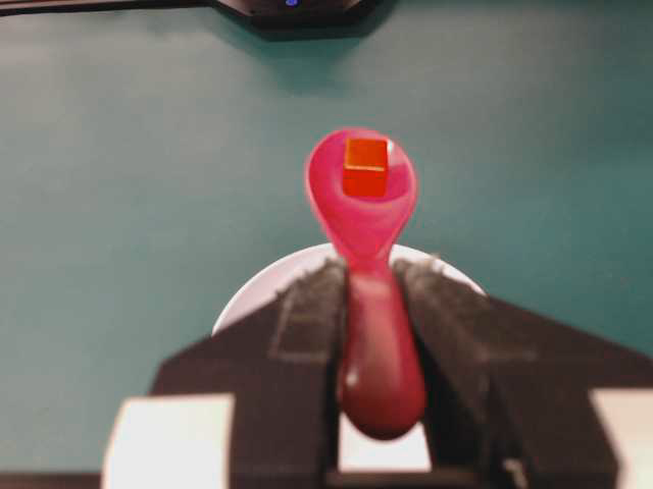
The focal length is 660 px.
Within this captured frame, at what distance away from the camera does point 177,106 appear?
532 millimetres

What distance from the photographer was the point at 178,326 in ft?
1.33

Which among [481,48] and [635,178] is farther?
[481,48]

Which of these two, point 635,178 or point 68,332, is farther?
point 635,178

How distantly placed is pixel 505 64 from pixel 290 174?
0.22 m

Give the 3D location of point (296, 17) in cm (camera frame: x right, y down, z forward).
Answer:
(-2.3, -20.7, 57.8)

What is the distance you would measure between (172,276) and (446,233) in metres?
0.18

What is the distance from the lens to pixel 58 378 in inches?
15.11

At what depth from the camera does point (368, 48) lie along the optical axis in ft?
1.90

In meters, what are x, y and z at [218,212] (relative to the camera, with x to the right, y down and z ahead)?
(-0.072, -0.029, 0.463)

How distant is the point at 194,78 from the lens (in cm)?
55.3

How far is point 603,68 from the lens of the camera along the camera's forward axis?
0.56 metres

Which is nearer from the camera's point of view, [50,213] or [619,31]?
[50,213]

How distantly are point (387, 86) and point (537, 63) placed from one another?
134 millimetres

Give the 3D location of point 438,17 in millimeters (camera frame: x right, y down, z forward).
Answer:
(106, -217, 608)

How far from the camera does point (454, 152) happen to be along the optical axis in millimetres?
501

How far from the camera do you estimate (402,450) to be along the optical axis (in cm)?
34.0

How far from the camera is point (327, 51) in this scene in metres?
0.58

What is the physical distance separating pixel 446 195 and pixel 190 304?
0.642ft

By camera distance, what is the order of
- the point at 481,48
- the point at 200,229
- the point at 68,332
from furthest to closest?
the point at 481,48 > the point at 200,229 > the point at 68,332

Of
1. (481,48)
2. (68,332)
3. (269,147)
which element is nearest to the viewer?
(68,332)

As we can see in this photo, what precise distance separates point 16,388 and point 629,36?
567 mm

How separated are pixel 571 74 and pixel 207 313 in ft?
1.21
